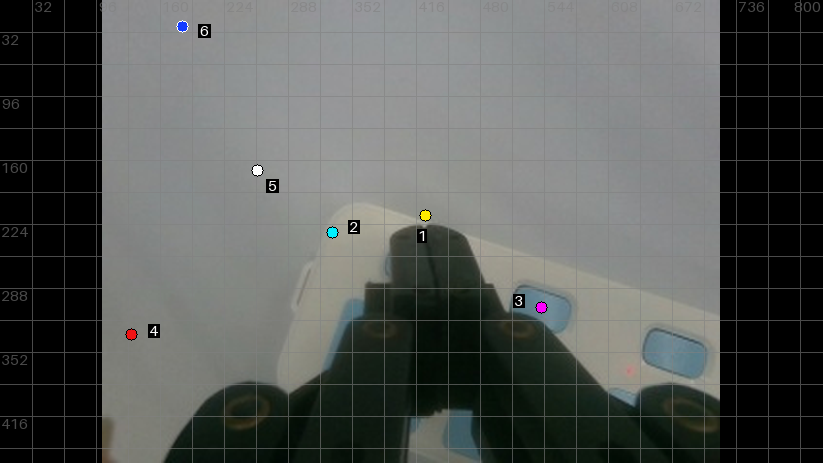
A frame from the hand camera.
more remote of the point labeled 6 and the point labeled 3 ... the point labeled 6
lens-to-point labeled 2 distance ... 14.2 cm
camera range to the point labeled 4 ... 16.5 cm
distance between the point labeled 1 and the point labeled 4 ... 13.0 cm
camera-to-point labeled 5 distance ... 17.4 cm
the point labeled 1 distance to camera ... 17.1 cm
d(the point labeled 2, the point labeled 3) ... 7.2 cm
